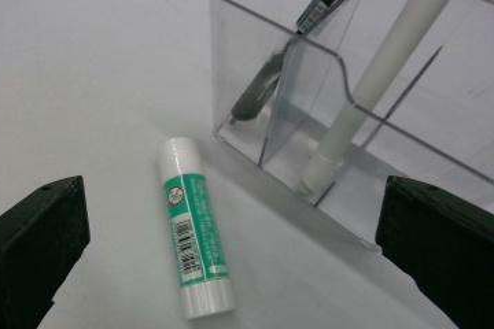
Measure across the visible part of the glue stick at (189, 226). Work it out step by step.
Actual span ≈ 2.3 cm
Edge pixels: (171, 230), (215, 222)
Span in pixels = √((215 - 171)² + (230 - 222)²) = 45 px
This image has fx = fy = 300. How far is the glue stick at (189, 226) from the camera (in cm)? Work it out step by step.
Distance = focal length · actual span / span in pixels = 300 · 2.3 / 45 = 15.3 cm
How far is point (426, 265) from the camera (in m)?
0.074
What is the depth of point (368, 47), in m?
0.244
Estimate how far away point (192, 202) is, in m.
0.158
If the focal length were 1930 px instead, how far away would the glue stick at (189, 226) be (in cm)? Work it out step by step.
Distance = focal length · actual span / span in pixels = 1930 · 2.3 / 45 = 98.6 cm
